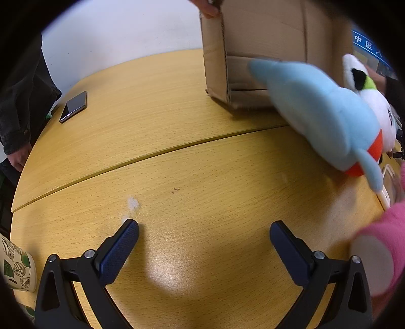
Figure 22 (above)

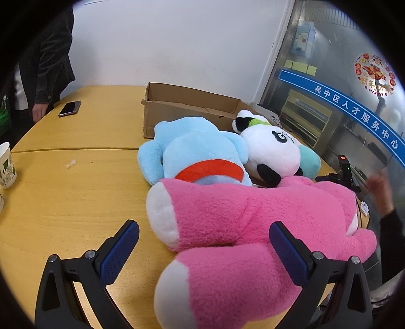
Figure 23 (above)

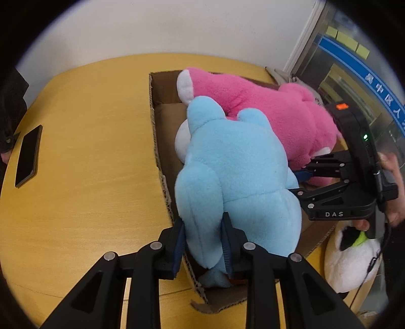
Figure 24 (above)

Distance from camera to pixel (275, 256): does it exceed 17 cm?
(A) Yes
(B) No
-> B
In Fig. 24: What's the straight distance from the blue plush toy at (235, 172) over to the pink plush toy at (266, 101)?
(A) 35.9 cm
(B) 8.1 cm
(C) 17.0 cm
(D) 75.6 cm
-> C
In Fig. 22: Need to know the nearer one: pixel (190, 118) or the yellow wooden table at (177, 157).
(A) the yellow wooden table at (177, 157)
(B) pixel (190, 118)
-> A
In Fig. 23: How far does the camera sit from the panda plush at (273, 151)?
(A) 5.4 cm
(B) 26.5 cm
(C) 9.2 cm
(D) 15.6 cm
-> B
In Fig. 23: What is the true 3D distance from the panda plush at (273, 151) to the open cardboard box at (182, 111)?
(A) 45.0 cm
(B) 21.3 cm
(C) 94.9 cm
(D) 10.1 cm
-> B
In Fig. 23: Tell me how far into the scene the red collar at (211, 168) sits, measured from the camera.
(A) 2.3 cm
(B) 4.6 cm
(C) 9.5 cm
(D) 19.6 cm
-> D
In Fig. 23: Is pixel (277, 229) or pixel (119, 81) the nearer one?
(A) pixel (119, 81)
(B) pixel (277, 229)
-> B
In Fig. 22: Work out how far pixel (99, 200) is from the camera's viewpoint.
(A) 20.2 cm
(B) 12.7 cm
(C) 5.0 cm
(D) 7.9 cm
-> B
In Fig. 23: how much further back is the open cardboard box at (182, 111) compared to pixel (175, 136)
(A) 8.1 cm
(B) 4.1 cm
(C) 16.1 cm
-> A
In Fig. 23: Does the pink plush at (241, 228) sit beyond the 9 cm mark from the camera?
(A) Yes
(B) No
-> A
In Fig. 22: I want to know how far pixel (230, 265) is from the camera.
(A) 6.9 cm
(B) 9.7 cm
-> B
